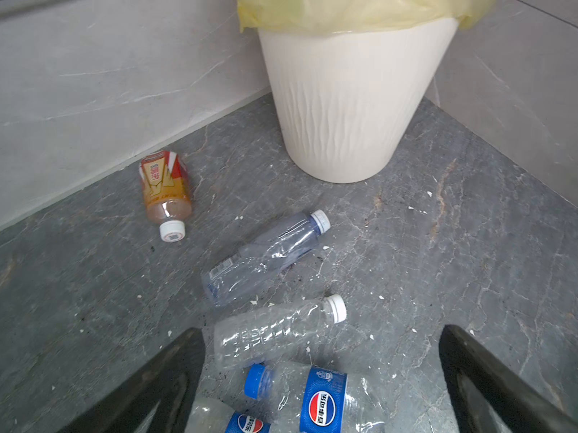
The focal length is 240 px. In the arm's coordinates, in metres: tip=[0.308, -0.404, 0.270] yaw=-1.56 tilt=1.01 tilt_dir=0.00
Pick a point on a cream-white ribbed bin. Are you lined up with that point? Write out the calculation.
Cream-white ribbed bin: pixel (348, 82)
Where the gripper would land if it went straight down: (317, 357)
Offset right in the picture ≈ 0.031 m
Offset up in the picture ≈ 0.230 m
Picture right, in the arm's axes = (cos(yaw), sin(yaw)) = (cos(-1.56), sin(-1.56)) = (0.011, -1.000)
Picture up, in the arm's axes = (-sin(yaw), cos(yaw)) = (1.000, 0.011)
Move = offset right · picture right + offset up · picture up = 0.031 · (0.011, -1.000) + 0.230 · (1.000, 0.011) = (0.230, -0.028) m
New position = tip + move = (0.308, -0.404) + (0.230, -0.028) = (0.538, -0.432) m
Distance to move = √(0.230² + (-0.028)²) = 0.232 m
Lined up (within 0.02 m)? 0.232 ≥ 0.02, so no
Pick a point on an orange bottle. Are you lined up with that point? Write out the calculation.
Orange bottle: pixel (162, 169)
Where the gripper would land if it went straight down: (317, 357)
Offset right in the picture ≈ -0.236 m
Offset up in the picture ≈ 0.233 m
Picture right, in the arm's axes = (cos(yaw), sin(yaw)) = (cos(-1.56), sin(-1.56)) = (0.011, -1.000)
Picture up, in the arm's axes = (-sin(yaw), cos(yaw)) = (1.000, 0.011)
Move = offset right · picture right + offset up · picture up = -0.236 · (0.011, -1.000) + 0.233 · (1.000, 0.011) = (0.230, 0.239) m
New position = tip + move = (0.308, -0.404) + (0.230, 0.239) = (0.538, -0.165) m
Distance to move = √(0.230² + 0.239²) = 0.332 m
Lined up (within 0.02 m)? 0.332 ≥ 0.02, so no
